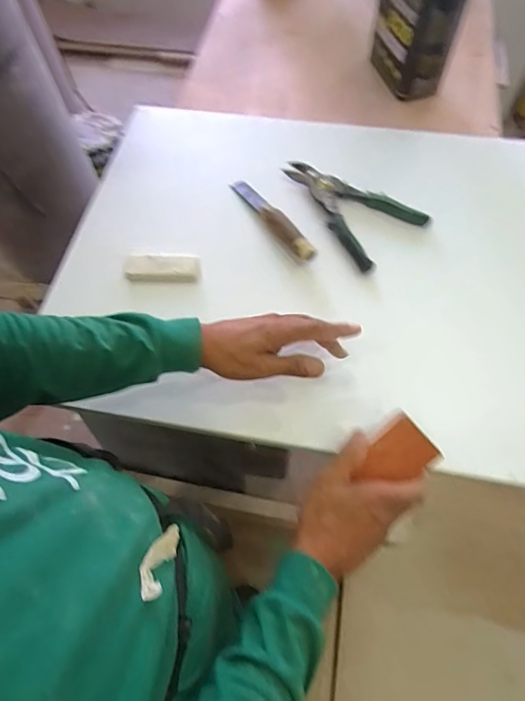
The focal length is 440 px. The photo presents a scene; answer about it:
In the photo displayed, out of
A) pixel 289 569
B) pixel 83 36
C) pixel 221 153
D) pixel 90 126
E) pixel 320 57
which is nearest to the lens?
pixel 289 569

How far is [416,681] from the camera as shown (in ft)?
4.03

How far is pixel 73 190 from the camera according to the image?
1.07 metres

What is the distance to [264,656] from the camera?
0.36 m

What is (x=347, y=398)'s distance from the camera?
1.814ft

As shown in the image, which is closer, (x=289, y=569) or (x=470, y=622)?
(x=289, y=569)

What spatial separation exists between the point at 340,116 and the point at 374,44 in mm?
154

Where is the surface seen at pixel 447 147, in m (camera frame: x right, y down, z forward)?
(0.331, -0.363, 0.781)

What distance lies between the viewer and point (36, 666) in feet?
0.73

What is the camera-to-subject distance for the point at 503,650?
3.977 feet

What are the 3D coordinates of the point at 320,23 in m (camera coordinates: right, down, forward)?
(0.130, -0.736, 0.984)

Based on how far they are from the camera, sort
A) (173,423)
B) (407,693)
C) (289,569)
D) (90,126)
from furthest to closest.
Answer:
1. (90,126)
2. (407,693)
3. (173,423)
4. (289,569)

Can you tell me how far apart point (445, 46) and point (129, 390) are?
31.70 inches

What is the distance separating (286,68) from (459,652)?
5.118 feet

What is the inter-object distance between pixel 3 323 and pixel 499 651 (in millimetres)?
1482

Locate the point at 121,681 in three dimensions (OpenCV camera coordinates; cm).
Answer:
(-8.5, 20.0, 26.3)

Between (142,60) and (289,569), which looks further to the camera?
(142,60)

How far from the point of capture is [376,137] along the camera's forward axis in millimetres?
761

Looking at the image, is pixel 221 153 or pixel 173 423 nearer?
pixel 173 423

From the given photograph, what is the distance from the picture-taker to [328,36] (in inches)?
37.61

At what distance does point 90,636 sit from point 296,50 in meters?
1.05

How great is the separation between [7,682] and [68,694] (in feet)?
0.12

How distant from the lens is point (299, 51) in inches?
36.22
